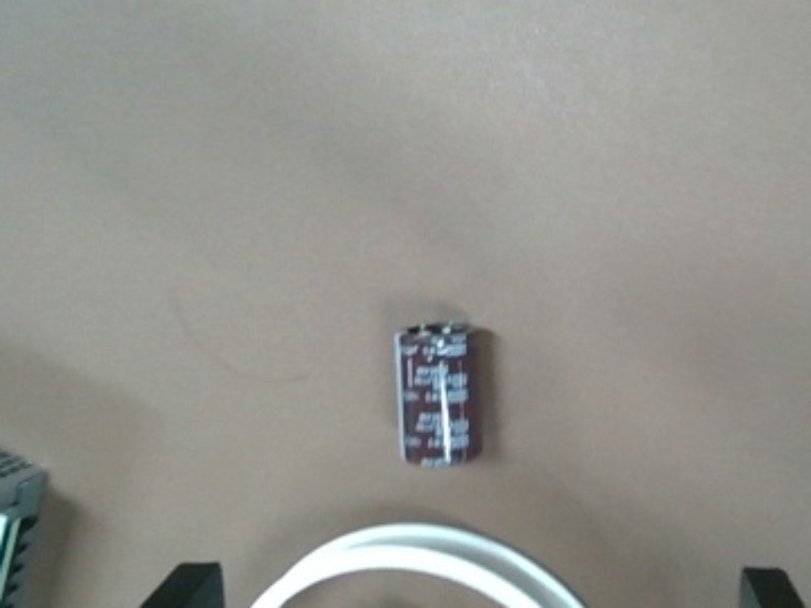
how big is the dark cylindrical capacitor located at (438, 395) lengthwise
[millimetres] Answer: 50 mm
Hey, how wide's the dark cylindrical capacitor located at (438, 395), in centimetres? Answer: 2.7 cm
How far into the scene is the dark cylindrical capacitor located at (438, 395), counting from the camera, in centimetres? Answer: 29.8 cm
